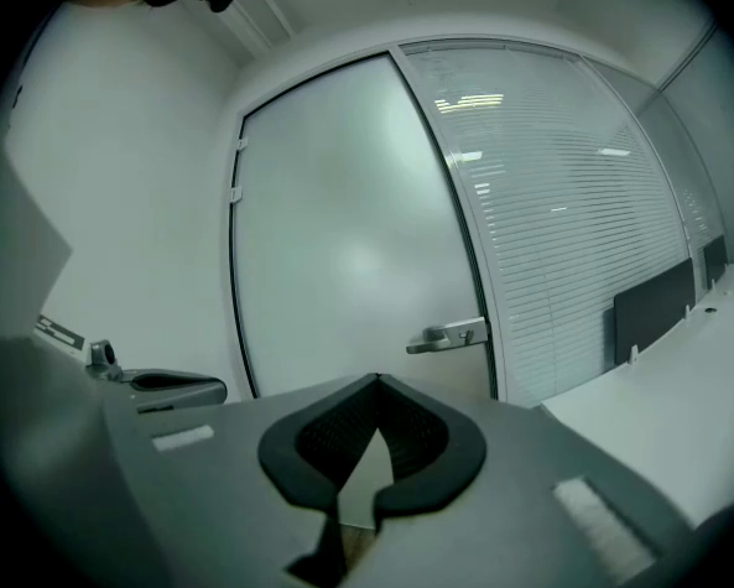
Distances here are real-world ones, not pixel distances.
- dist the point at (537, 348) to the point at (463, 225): 414 mm
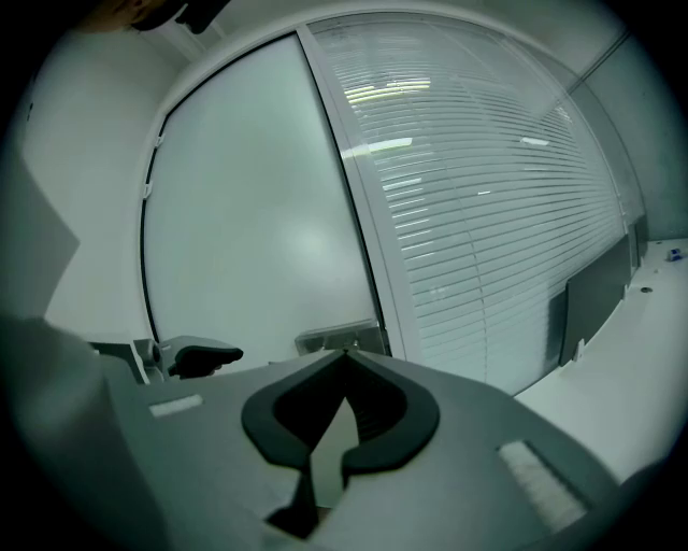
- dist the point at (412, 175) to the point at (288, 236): 274 mm
